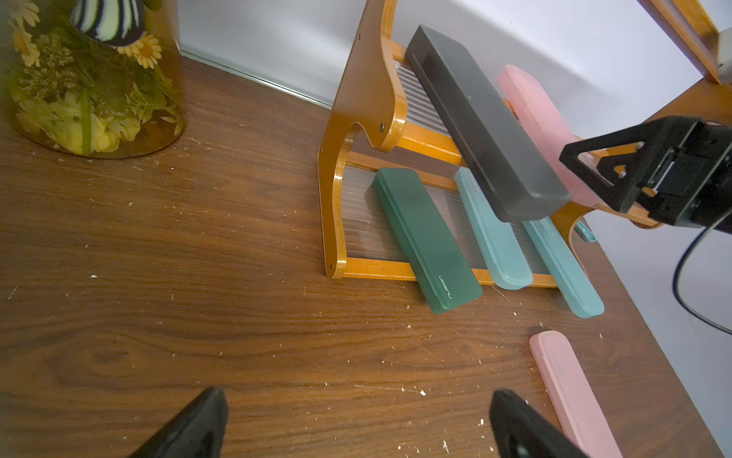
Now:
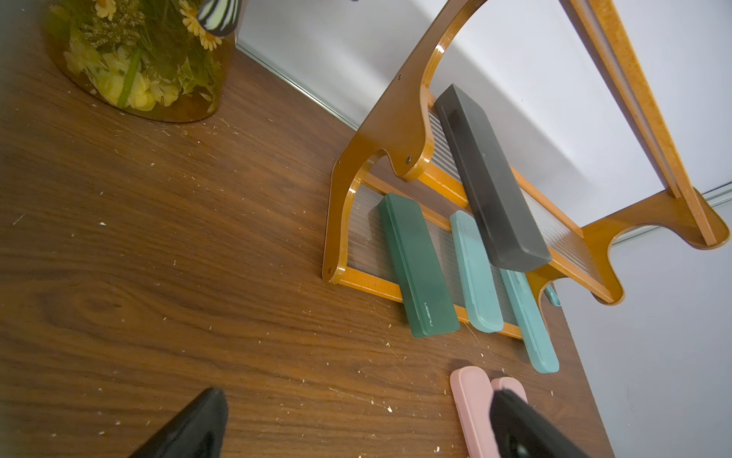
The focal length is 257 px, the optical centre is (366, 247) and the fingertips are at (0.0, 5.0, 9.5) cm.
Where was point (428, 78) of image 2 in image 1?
[388, 26]
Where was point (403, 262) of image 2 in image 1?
[408, 238]
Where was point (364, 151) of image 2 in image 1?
[340, 130]
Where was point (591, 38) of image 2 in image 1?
out of view
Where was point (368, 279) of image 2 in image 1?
[374, 265]
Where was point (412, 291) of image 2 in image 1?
[423, 266]
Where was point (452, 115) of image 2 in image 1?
[427, 62]
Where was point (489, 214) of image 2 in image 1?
[488, 164]
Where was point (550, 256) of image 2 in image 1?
[568, 194]
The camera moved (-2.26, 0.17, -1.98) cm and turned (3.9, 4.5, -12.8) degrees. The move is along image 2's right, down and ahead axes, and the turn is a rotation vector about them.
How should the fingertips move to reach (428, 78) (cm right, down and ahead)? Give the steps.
Same point in image 1: (388, 26)
Lens distortion: small, but non-square pixels can throw off triangulation
Estimated depth ≈ 24.0 cm
Right of the camera ≈ 5.8 cm
Down from the camera ≈ -14.8 cm
Offset = (right, down, depth) − fingertips = (5.8, -14.8, 24.0) − (0.0, 5.0, 9.5) = (5.8, -19.8, 14.5) cm
Between the fingers? no
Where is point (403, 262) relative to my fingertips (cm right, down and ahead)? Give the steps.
Same point in image 1: (408, 238)
Lens distortion: small
Corrected for the turn = (408, 238) rotated by (-3.9, -4.5, 12.8) degrees = (387, 263)
Disparity in x = 387 − 403 = -16 px
Pixels from centre = 387 − 366 = 21 px
Depth = (focal length × move right − pixels from centre × move ahead) ÷ disparity = (257 × (-2.26) − 21 × (-1.98)) ÷ (-16) = (-580.82 − (-41.58)) ÷ (-16) = -539.24 ÷ (-16) = 33.7 cm
Right of the camera = (x − centre x) × depth ÷ focal length = (403 − 366) × 33.7 ÷ 257 = 4.9 cm
Down from the camera = (y − centre y) × depth ÷ focal length = (262 − 247) × 33.7 ÷ 257 = 2.0 cm
Offset = (right, down, depth) − fingertips = (4.9, 2.0, 33.7) − (0.0, 5.0, 9.5) = (4.9, -3.0, 24.2) cm
Between the fingers? no
